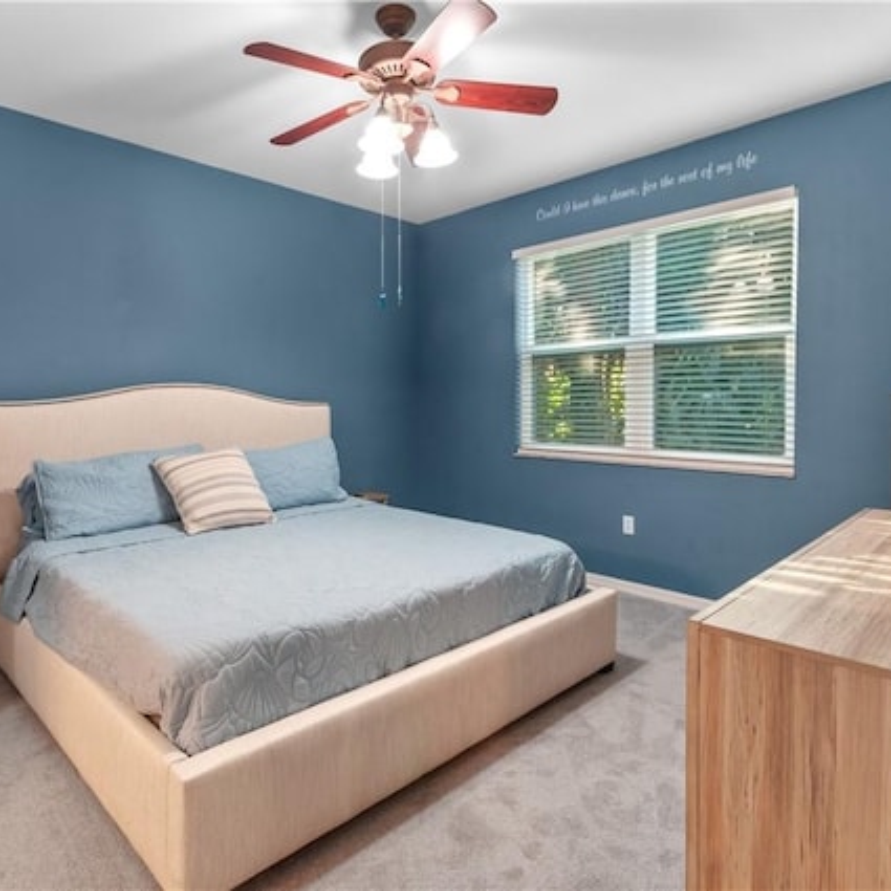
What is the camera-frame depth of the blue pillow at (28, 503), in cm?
285.4
